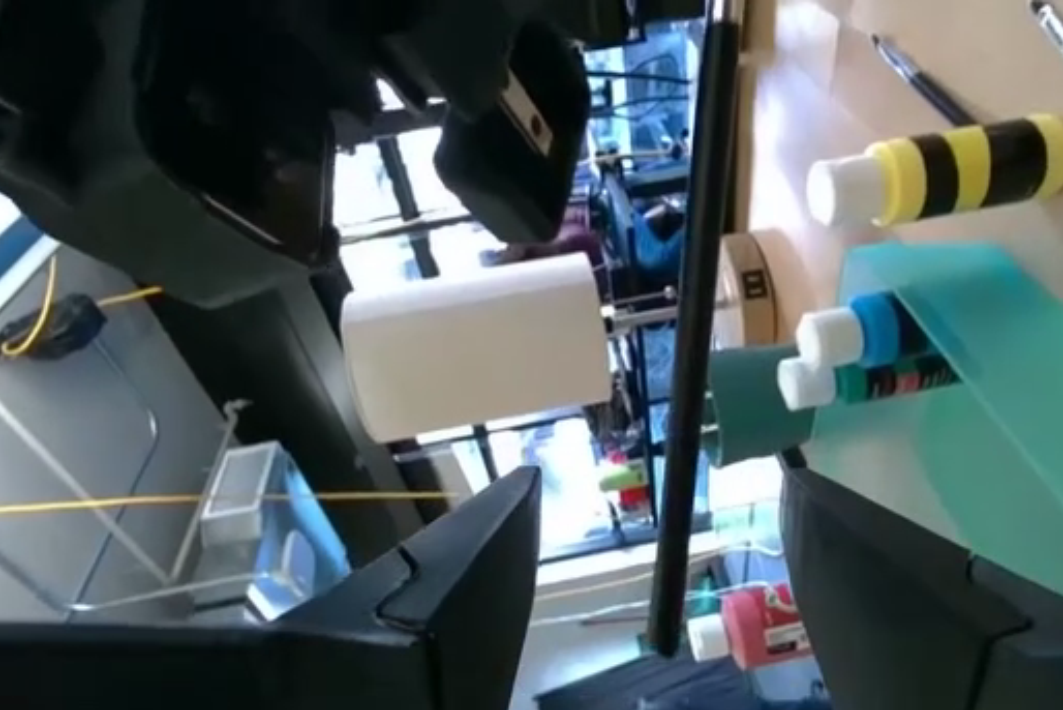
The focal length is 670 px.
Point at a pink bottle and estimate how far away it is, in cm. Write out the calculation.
Location: (753, 632)
Edge pixels: (737, 593), (756, 667)
Apparent span = √((756 − 737)² + (667 − 593)²) = 76 px
Actual span ≈ 4.7 cm
Distance from the camera = focal length × actual span ÷ apparent span = 670 × 4.7 ÷ 76 = 41.4 cm
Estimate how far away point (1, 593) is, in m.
2.41
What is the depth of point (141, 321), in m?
3.23
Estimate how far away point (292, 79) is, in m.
0.15
